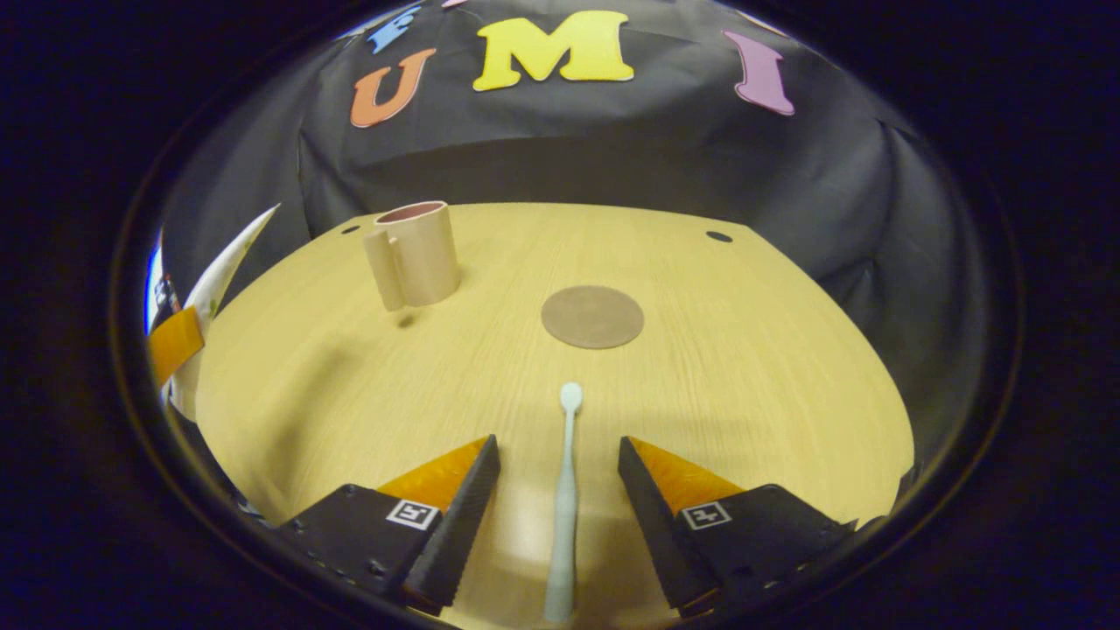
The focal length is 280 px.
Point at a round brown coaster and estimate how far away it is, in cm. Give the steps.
Location: (591, 317)
Endpoints: (541, 317), (643, 317)
Apparent span = 643 - 541 = 102 px
Actual span ≈ 9.1 cm
Depth = focal length * actual span / apparent span = 280 * 9.1 / 102 = 25.0 cm
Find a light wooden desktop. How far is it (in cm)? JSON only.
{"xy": [744, 367], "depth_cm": 19.2}
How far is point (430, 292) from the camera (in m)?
0.25
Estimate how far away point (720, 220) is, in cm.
54.8
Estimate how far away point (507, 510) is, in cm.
11.3
